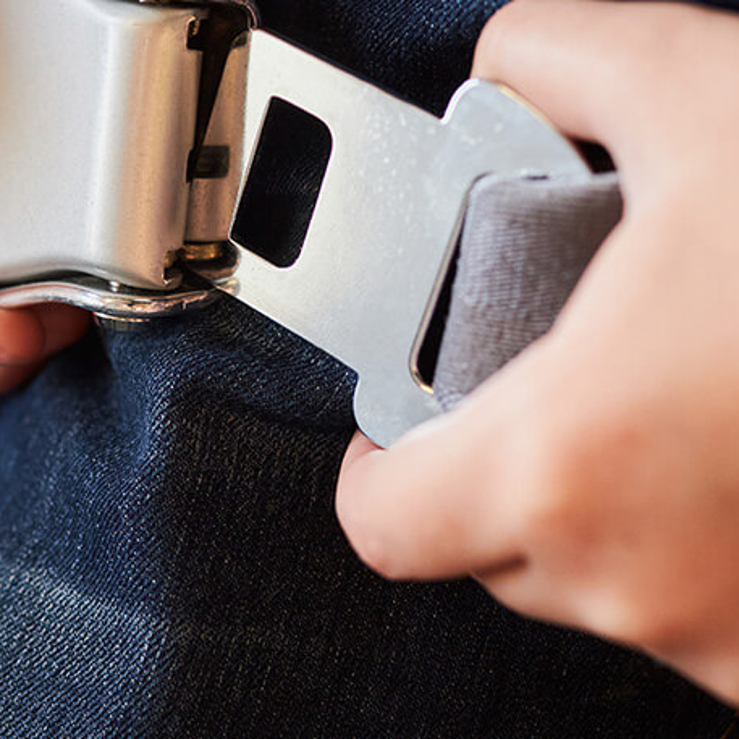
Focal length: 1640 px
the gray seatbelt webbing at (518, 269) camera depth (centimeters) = 29
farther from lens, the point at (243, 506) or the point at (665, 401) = point at (243, 506)
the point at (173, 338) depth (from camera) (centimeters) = 36
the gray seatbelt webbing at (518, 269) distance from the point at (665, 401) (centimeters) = 5
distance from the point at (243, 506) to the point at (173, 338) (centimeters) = 4
